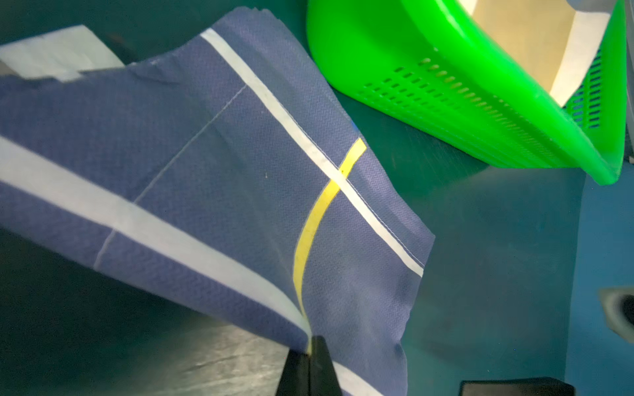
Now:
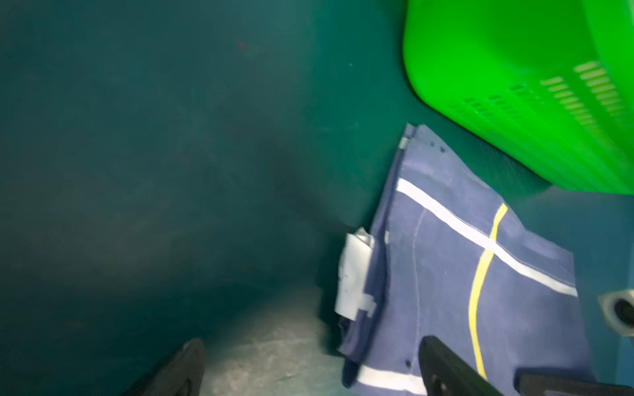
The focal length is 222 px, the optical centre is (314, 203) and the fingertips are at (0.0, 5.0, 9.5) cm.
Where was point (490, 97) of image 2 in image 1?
[384, 80]
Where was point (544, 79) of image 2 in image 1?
[415, 60]
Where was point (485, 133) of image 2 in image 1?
[402, 117]
